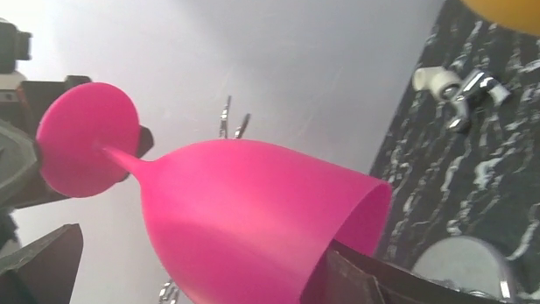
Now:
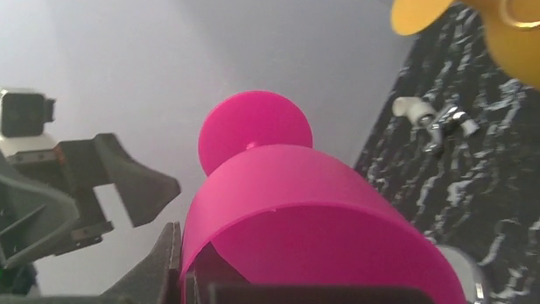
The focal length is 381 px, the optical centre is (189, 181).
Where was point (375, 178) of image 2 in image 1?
[399, 163]
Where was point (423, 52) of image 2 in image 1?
[451, 14]
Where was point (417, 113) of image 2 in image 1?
[439, 85]
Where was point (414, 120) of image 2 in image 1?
[436, 93]
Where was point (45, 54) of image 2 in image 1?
[45, 61]
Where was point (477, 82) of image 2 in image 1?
[511, 41]
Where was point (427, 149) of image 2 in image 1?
[451, 125]
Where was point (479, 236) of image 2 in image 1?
[509, 224]
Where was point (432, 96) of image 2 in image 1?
[460, 64]
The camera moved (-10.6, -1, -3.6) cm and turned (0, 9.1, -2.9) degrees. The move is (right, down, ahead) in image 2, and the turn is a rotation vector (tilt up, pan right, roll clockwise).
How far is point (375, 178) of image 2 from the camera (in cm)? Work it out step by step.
Same point in image 1: (399, 163)
Lens distortion: small
With the camera's turn undone = (399, 163) rotated by (0, -9.1, 2.9) degrees = (326, 173)
Parallax in x = 326 - 375 = -49 px
Pixels from centre = 326 - 189 = 137 px
Depth = (focal length · move right - pixels from centre · move ahead) / parallax = (381 · (-10.6) - 137 · (-3.6)) / (-49) = (-4038.6 - (-493.2)) / (-49) = -3545.4 / (-49) = 72.4 cm
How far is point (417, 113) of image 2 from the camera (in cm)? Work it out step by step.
Same point in image 1: (439, 85)
Lens distortion: small
With the camera's turn undone = (439, 85) rotated by (0, -9.1, 2.9) degrees = (364, 103)
Parallax in x = 364 - 417 = -53 px
Pixels from centre = 364 - 189 = 175 px
Depth = (focal length · move right - pixels from centre · move ahead) / parallax = (381 · (-10.6) - 175 · (-3.6)) / (-53) = (-4038.6 - (-630)) / (-53) = -3408.6 / (-53) = 64.3 cm
